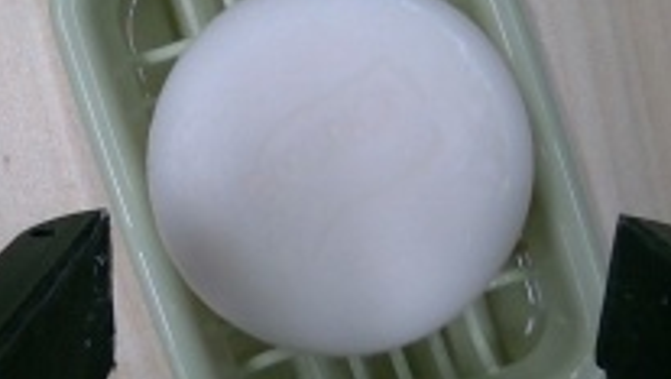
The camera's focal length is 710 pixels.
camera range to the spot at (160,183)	11.4 cm
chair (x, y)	Not in the image
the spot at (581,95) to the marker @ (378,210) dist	No marker in this image
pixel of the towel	Can't see any towel
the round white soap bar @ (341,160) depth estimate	11.1 cm
